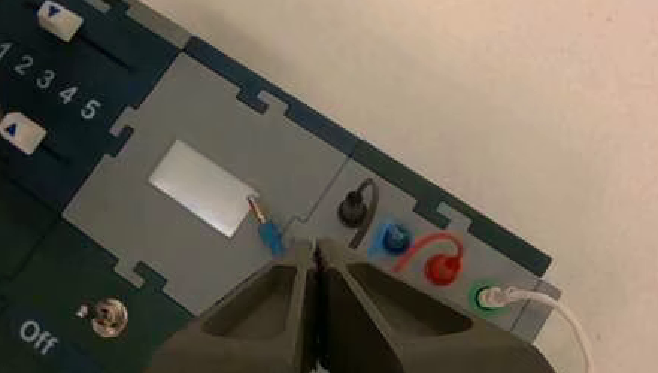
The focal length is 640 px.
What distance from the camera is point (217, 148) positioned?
0.299m

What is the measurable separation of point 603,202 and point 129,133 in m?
0.266

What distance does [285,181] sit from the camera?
0.295 m

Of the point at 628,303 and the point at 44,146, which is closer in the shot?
the point at 44,146

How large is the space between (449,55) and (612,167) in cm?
11.4

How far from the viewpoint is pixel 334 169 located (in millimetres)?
296

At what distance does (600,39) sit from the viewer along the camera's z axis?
0.395 m

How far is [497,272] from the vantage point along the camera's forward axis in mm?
286

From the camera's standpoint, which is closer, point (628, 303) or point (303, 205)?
point (303, 205)

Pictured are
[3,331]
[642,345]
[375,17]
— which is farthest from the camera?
[375,17]

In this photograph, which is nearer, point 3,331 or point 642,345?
point 3,331

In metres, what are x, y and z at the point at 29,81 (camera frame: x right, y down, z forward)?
(-0.151, -0.053, 0.306)

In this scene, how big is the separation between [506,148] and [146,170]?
21.0cm

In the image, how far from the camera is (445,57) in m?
0.395

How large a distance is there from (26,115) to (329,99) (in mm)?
176

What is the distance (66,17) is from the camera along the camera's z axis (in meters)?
0.299

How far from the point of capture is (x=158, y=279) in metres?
0.287

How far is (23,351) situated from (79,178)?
0.271 feet

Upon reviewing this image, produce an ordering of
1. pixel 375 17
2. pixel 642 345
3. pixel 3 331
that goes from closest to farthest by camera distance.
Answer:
1. pixel 3 331
2. pixel 642 345
3. pixel 375 17

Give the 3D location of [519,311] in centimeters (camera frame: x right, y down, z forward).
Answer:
(8.1, 5.3, 28.2)

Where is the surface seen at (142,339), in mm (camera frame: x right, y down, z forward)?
(-84, 68, 282)

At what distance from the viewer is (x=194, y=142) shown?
29.9 centimetres

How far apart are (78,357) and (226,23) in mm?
226
